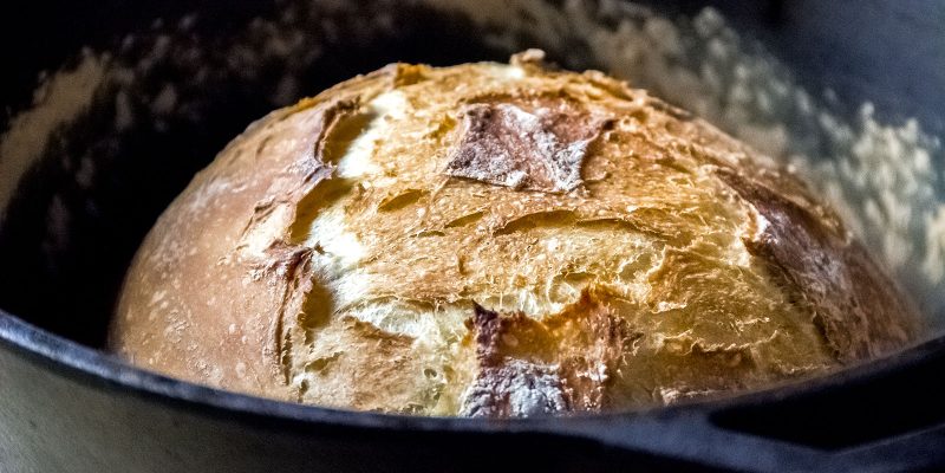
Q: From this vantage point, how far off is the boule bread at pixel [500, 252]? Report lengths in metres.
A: 0.379
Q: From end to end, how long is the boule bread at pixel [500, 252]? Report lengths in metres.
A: 0.210
